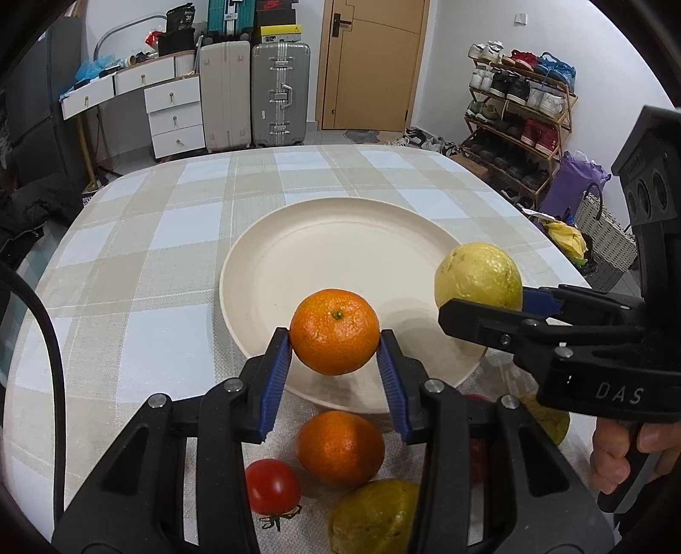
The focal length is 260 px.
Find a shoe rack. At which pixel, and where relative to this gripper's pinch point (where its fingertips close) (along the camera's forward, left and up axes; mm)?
[519,115], offset (1122, -1306, 1098)

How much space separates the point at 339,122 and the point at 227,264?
307.7 cm

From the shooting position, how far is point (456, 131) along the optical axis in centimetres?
222.2

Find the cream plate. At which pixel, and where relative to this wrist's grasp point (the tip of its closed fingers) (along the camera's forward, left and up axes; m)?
(298, 256), offset (0.120, 0.034, 0.046)

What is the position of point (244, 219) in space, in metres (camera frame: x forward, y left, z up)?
(0.300, 0.108, 0.058)

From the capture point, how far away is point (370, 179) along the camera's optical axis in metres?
0.406

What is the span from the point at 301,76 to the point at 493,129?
4.757ft

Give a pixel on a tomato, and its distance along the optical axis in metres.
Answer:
(273, 486), 0.095 metres

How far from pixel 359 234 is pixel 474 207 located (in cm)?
24.0

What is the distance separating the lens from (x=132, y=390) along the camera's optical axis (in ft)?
0.454

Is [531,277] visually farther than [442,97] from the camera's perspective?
No

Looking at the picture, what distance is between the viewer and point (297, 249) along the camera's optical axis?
25.5 centimetres

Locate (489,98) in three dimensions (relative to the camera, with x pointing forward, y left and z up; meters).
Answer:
(1.416, -1.184, 1.281)

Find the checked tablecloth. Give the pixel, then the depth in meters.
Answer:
(162, 256), 0.243 meters

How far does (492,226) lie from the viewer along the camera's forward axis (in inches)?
13.65

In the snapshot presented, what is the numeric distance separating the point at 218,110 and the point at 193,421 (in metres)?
2.035

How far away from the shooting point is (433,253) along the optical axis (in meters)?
0.263

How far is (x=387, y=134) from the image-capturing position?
2.901 m

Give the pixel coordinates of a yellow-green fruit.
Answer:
[373, 518]

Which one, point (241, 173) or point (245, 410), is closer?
point (245, 410)

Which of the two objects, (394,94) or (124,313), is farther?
(394,94)

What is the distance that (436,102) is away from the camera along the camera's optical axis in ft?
7.932
